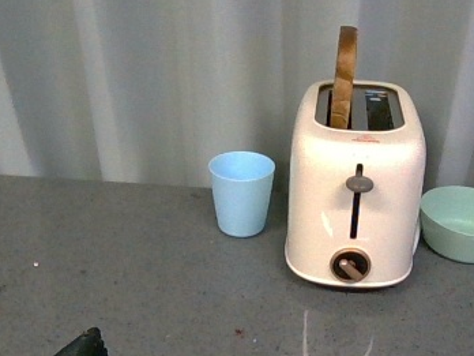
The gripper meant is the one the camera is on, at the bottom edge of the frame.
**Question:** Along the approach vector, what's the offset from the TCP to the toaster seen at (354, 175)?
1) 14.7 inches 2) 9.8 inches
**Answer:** 1

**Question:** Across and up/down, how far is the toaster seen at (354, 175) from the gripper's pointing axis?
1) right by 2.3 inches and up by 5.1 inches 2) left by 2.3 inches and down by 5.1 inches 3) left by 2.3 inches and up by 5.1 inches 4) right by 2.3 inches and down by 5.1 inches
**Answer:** 4

